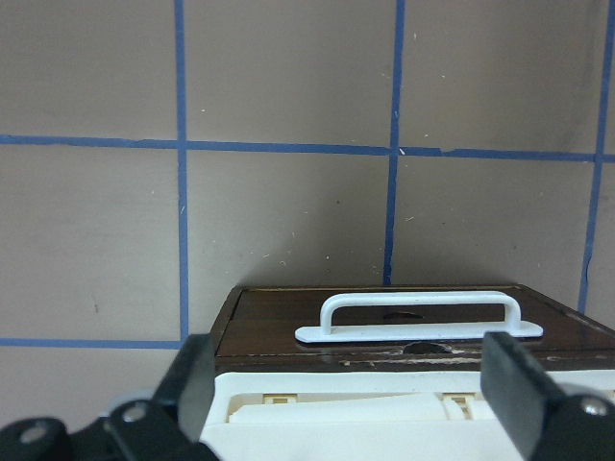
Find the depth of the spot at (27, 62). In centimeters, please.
48.5

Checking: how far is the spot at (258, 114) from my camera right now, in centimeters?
50.3

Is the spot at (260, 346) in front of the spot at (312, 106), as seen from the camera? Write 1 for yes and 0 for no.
1

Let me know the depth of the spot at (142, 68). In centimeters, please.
49.1

